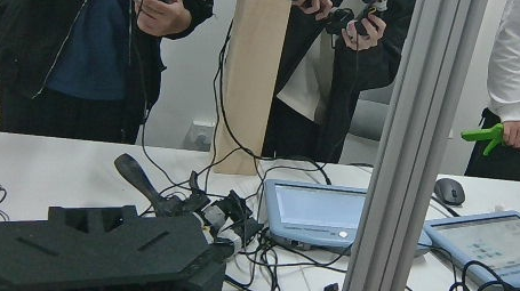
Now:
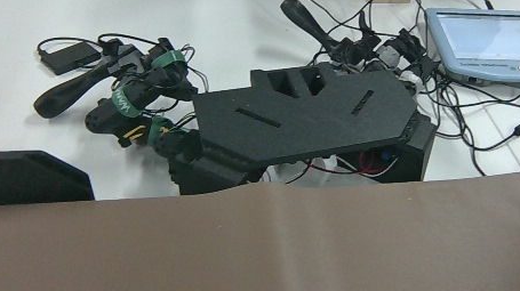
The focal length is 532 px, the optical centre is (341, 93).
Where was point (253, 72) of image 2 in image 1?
[51, 208]
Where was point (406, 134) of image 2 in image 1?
[188, 270]
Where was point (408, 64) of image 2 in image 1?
[231, 223]
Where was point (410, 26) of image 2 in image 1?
[249, 194]
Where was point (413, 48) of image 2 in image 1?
[239, 209]
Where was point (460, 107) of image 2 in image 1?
[276, 267]
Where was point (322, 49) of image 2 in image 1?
[151, 208]
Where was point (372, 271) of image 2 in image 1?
out of view
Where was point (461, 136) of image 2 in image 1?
out of view
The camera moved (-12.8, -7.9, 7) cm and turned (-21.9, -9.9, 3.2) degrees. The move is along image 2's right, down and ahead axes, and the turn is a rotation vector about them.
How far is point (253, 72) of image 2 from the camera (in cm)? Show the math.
Match in image 1: (51, 208)
Lens distortion: small
Corrected for the turn = (51, 208) rotated by (21.9, 9.9, -3.2) degrees = (165, 13)
Disparity in x = 165 - 253 = -88 px
Pixels from centre = 165 - 341 = -176 px
Depth = (focal length * move right - pixels from centre * move ahead) / disparity = (532 * (-12.8) - (-176) * 7) / (-88) = (-6809.6 - (-1232)) / (-88) = -5577.6 / (-88) = 63.4 cm
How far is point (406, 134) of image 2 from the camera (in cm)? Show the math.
Match in image 1: (188, 270)
Lens distortion: small
Corrected for the turn = (188, 270) rotated by (21.9, 9.9, -3.2) degrees = (294, 63)
Disparity in x = 294 - 406 = -112 px
Pixels from centre = 294 - 341 = -47 px
Depth = (focal length * move right - pixels from centre * move ahead) / disparity = (532 * (-12.8) - (-47) * 7) / (-112) = (-6809.6 - (-329)) / (-112) = -6480.6 / (-112) = 57.9 cm
